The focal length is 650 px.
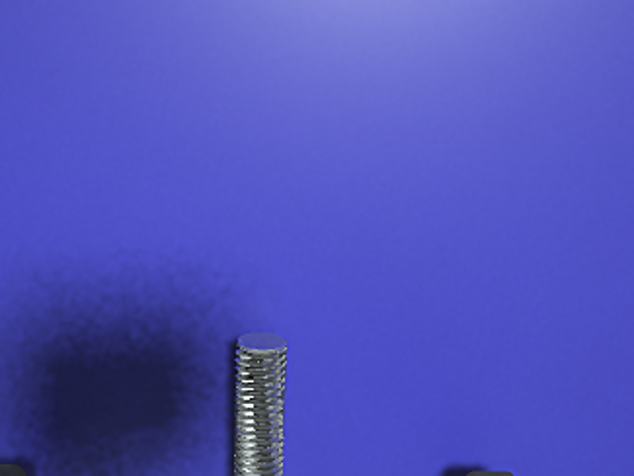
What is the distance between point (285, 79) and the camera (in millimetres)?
97

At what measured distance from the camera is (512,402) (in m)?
0.112

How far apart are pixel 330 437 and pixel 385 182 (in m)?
0.044

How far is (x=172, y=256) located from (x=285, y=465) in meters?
0.041

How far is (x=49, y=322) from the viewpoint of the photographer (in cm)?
10.2

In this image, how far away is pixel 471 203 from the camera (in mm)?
104

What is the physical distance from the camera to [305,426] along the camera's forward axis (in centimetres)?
11.0

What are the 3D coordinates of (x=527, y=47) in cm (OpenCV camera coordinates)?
(3.0, -2.8, 10.0)

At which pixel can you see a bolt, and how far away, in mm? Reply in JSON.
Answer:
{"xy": [258, 463], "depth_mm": 99}

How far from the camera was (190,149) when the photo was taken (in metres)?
0.098

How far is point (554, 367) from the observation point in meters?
0.111

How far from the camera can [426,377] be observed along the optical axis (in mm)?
110

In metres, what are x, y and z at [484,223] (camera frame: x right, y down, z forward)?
(0.026, -0.002, 0.105)
